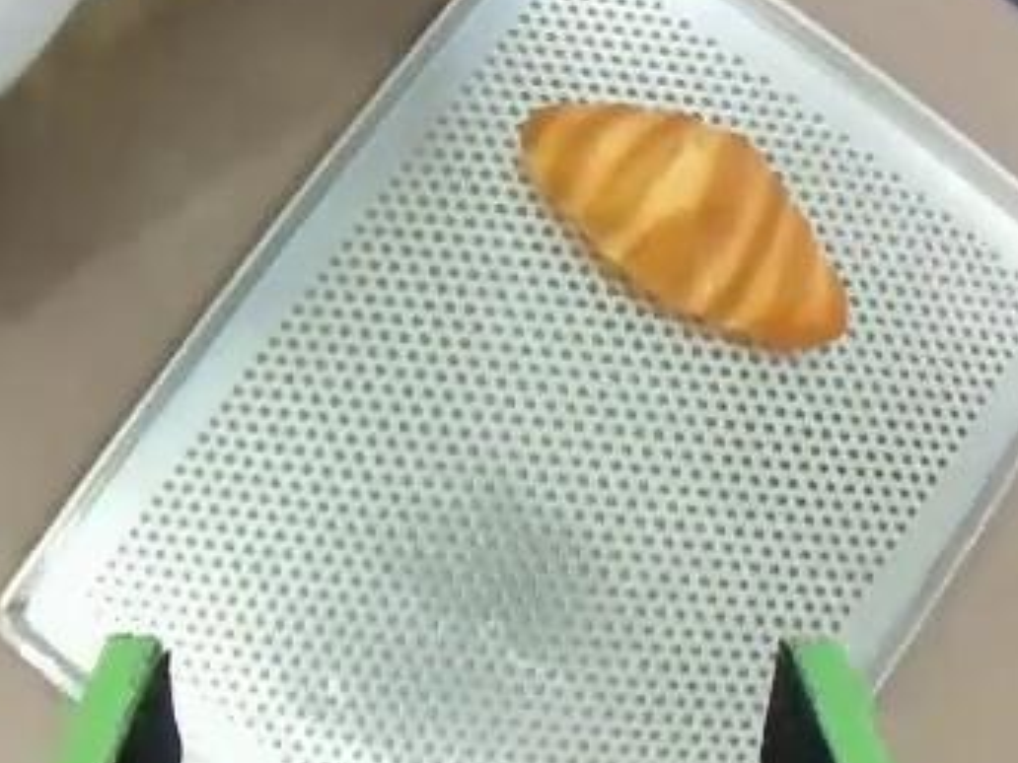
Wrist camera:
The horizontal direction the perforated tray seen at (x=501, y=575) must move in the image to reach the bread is right.
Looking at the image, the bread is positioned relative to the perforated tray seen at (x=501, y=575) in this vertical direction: up.
